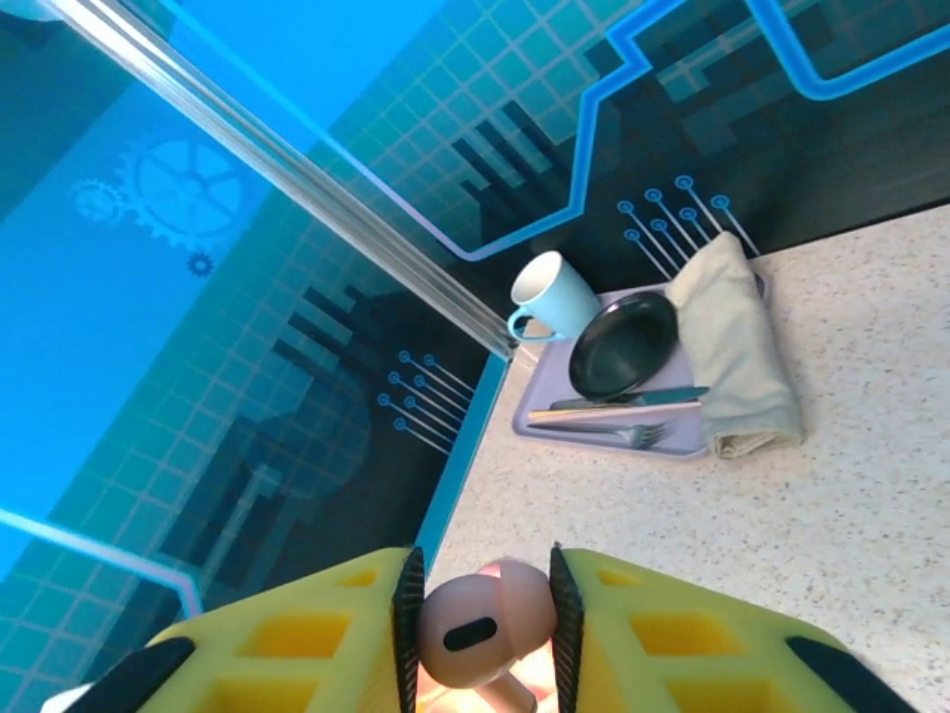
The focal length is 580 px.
> If this photo were flipped horizontally, which side would the black round plate located at (628, 342) be on, left or right?
Left
> Which half of the picture would contain the black round plate located at (628, 342), left or right, after a flip that keeps the left and right edges where they are?
Right
